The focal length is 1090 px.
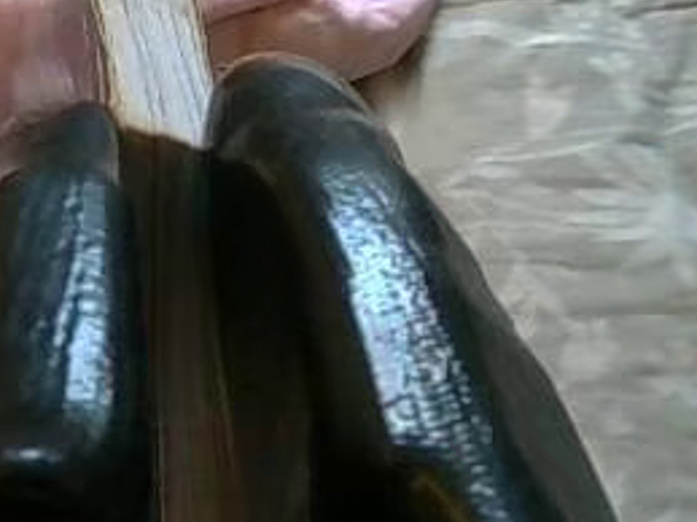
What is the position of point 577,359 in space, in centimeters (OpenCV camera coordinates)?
(9.8, 4.4, 49.9)

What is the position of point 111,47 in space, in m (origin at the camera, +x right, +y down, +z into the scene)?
(-0.022, -0.020, 0.099)

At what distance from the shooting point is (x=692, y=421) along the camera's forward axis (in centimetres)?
48.5

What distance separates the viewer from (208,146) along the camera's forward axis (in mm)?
88

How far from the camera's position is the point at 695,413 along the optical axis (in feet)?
1.597

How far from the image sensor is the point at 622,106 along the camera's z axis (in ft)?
1.998

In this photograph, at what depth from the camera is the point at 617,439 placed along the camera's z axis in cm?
47.4

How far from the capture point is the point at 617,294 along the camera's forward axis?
52.5 centimetres

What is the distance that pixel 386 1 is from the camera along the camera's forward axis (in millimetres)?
594

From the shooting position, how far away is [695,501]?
0.459 meters

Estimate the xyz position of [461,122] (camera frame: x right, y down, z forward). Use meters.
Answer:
(0.057, -0.073, 0.590)

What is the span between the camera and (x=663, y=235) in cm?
55.2
